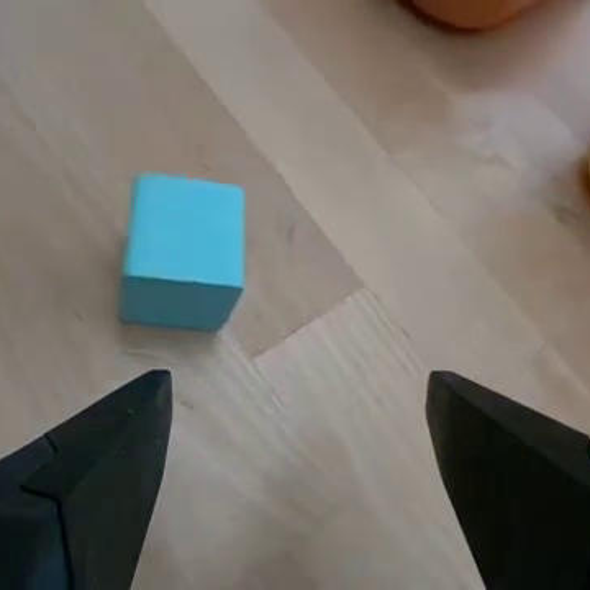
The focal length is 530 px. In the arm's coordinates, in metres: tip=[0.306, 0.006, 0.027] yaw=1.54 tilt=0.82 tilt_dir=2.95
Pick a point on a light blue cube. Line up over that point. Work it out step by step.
Light blue cube: at (186, 248)
Going straight down, the gripper lands at: (262, 429)
Error right in the image ≈ -0.025 m
Error up in the image ≈ 0.037 m
Image right, in the arm's axes = (cos(yaw), sin(yaw)) = (cos(1.54), sin(1.54)) = (0.031, 1.000)
Image up, in the arm's axes = (-sin(yaw), cos(yaw)) = (-1.000, 0.031)
Move = error right × image right + error up × image up = -0.025 × (0.031, 1.000) + 0.037 × (-1.000, 0.031) = (-0.038, -0.024) m
Target = tip + move = (0.306, 0.006) + (-0.038, -0.024) = (0.268, -0.018) m
Length of the move = √((-0.038)² + (-0.024)²) = 0.045 m
Lined up already (within 0.02 m)? 0.045 ≥ 0.02, so no
